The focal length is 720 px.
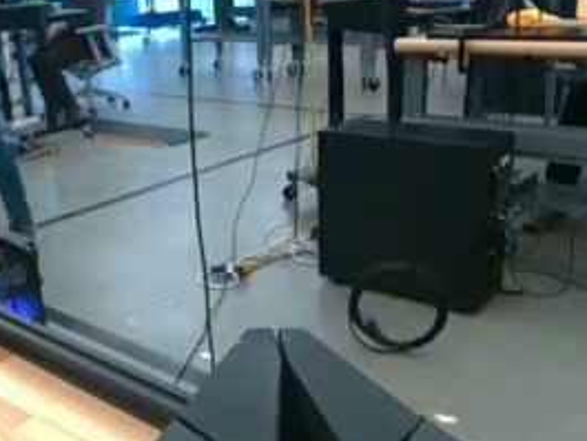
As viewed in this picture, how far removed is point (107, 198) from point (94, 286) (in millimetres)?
1090

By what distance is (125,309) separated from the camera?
96.59 inches

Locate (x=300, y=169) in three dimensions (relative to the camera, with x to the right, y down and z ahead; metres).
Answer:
(0.021, -0.266, 3.781)

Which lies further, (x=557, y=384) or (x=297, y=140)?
(x=297, y=140)

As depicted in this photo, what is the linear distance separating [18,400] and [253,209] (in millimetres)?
3014

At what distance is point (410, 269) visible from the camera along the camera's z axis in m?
2.447

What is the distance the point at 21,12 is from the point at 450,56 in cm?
293.2

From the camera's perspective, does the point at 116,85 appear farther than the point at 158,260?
Yes

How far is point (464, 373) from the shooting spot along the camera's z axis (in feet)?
7.024

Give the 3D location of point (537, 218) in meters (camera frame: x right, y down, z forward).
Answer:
(1.053, -0.009, 3.266)

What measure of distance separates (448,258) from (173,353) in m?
0.949

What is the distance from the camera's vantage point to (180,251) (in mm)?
2953

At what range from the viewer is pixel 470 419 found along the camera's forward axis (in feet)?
6.304

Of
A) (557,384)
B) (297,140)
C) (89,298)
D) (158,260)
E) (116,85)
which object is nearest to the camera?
(557,384)

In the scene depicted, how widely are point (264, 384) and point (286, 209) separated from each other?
337.8 centimetres

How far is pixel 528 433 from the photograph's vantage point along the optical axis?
1.880 meters

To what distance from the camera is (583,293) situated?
2649 millimetres

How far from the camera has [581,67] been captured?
2.862 metres

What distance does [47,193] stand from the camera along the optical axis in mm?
3681

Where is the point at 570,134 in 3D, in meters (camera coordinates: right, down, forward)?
(0.908, -0.286, 2.488)

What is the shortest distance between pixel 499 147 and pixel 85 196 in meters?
2.187

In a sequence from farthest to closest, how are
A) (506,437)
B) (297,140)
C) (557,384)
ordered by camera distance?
(297,140) → (557,384) → (506,437)

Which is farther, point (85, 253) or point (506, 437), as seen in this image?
point (85, 253)
